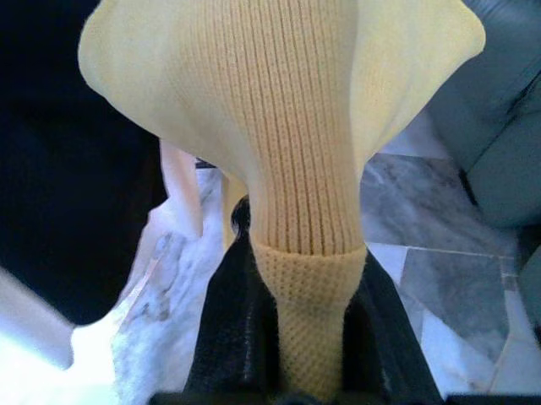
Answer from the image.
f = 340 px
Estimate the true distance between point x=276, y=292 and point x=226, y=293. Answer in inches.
0.5 in.
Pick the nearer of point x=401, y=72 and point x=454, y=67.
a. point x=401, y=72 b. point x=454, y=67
a
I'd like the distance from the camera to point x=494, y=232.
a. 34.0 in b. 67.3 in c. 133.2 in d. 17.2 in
a
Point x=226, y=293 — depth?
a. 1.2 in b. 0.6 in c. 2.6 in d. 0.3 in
c
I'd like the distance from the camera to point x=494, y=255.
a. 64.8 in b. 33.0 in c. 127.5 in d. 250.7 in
b
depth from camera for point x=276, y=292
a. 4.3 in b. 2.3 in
b
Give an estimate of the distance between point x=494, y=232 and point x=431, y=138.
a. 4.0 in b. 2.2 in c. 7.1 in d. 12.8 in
d
